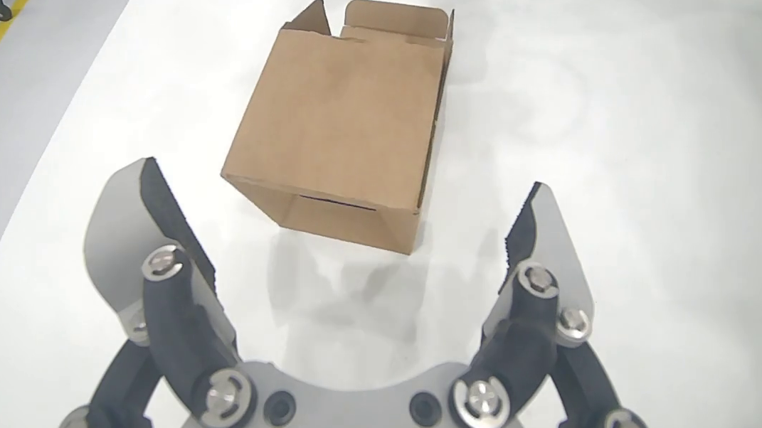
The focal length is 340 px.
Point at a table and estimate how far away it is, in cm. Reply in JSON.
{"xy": [563, 73], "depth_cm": 23.3}
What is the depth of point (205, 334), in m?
0.07
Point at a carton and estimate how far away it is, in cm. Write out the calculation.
Pixel: (342, 121)
Edge pixels: (250, 99), (435, 134)
Size in pixels = sqrt((435 - 250)**2 + (134 - 99)**2) = 188 px
Actual size ~ 7.9 cm
Distance from the camera = focal length * actual size / size in pixels = 340 * 7.9 / 188 = 14.3 cm
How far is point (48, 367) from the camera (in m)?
0.18
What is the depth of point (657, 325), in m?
0.16
